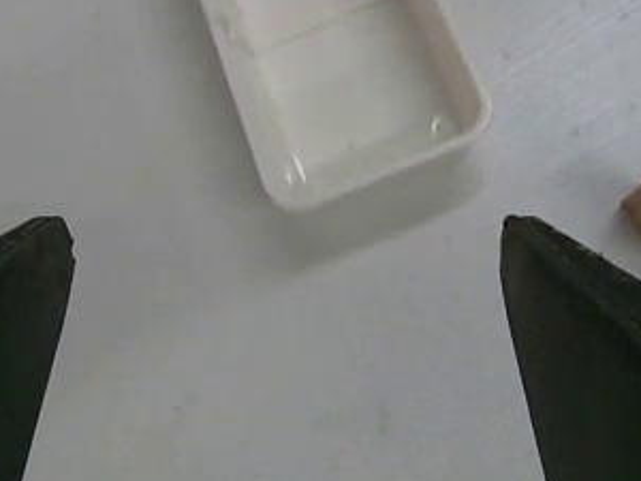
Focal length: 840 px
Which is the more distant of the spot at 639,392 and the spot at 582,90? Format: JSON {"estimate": "spot at 582,90"}
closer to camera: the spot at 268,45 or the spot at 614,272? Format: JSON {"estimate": "spot at 614,272"}
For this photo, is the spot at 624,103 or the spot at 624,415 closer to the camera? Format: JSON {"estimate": "spot at 624,415"}
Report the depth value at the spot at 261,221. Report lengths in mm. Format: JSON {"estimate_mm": 401}
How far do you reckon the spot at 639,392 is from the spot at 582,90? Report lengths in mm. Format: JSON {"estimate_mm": 318}
